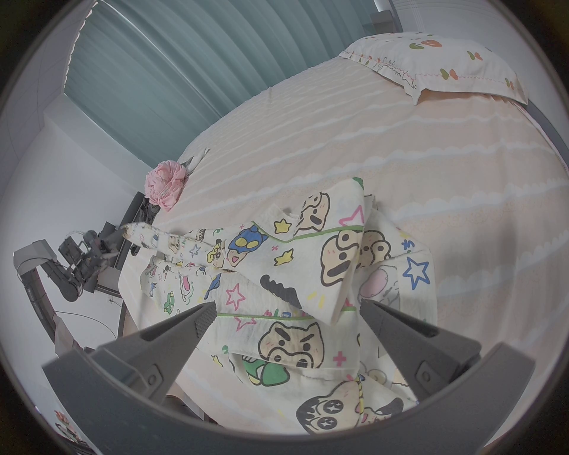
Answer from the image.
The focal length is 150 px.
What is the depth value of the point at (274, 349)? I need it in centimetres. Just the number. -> 9.2
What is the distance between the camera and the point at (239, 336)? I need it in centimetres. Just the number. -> 10.6
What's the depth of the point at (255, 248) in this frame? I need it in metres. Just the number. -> 0.164
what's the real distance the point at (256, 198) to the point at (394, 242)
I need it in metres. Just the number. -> 0.209
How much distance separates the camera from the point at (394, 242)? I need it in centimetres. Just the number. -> 10.7
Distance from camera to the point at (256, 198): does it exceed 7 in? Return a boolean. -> true
